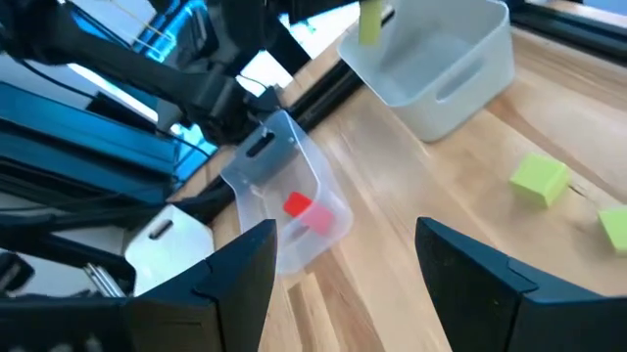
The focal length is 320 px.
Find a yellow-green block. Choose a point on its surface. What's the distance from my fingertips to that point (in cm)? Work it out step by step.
Where the fingertips would meet: at (350, 231), depth ≈ 10.9 cm
Yellow-green block: at (541, 179), depth ≈ 24.9 cm
Forward = object depth − fingertip depth = 24.9 − 10.9 = 14.0 cm
Right of the fingertips ≈ 16.5 cm
Down from the fingertips ≈ -1.7 cm
Straight-line distance = √(forward² + right² + down²) = √(14.0² + 16.5² + (-1.7)²) = 21.7 cm
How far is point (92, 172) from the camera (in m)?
2.515
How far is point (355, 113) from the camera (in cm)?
47.9
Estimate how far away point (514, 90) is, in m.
0.334
